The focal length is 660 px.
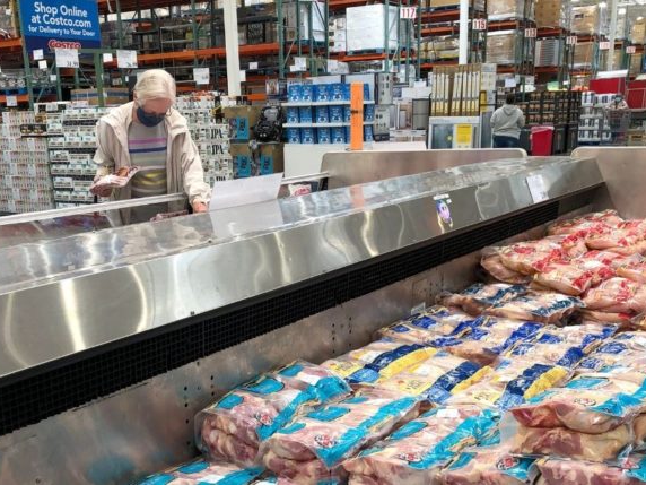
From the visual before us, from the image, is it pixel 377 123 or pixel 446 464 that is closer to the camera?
pixel 446 464

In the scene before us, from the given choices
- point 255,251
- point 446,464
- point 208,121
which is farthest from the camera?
point 208,121

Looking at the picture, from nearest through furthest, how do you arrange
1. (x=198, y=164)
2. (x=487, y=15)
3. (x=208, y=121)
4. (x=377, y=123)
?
(x=198, y=164) < (x=208, y=121) < (x=377, y=123) < (x=487, y=15)

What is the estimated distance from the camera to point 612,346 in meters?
1.99

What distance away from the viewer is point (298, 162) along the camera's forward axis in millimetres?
10079

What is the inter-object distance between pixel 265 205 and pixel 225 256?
27.2 inches

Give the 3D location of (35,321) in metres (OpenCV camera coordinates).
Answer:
(-0.50, 0.14, 1.14)

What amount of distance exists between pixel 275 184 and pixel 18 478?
149cm

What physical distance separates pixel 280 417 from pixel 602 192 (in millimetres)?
2900

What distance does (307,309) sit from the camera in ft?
6.04

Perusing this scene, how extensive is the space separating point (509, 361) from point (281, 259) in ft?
2.40

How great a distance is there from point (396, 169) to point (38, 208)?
287 inches

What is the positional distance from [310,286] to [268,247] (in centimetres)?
23

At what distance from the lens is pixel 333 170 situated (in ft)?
13.1

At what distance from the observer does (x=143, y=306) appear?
1.32m

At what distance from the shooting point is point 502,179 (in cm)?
282

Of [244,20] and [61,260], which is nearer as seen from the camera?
[61,260]

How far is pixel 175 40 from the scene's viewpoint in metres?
12.1

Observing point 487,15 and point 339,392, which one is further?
point 487,15

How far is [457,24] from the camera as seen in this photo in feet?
48.9

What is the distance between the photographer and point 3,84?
9945 mm

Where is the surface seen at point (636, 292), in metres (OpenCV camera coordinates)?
(1.13, 0.18, 2.44)

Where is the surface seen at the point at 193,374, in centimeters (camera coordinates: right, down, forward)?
(-30, 31, 153)
